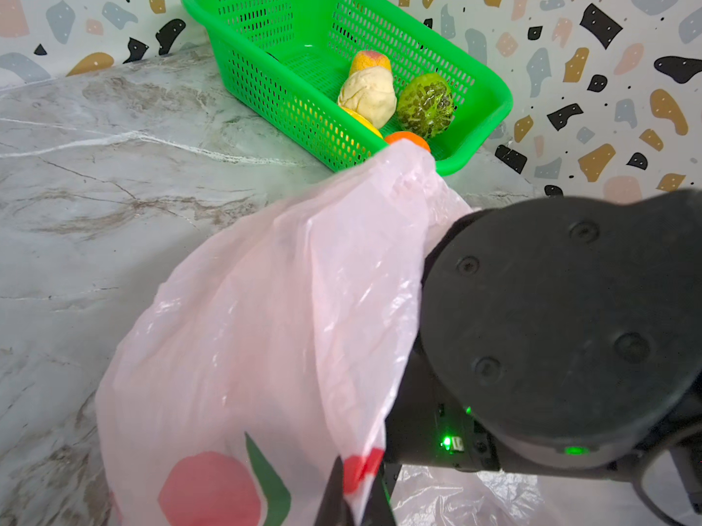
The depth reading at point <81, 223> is 31.5 centimeters.
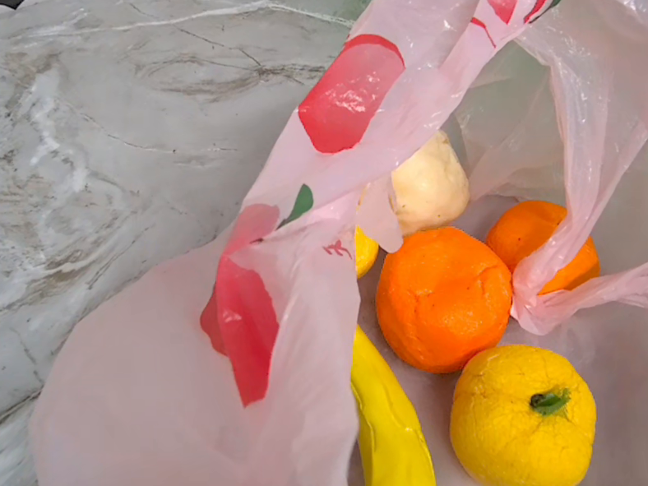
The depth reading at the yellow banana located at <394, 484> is 24.3 centimeters.
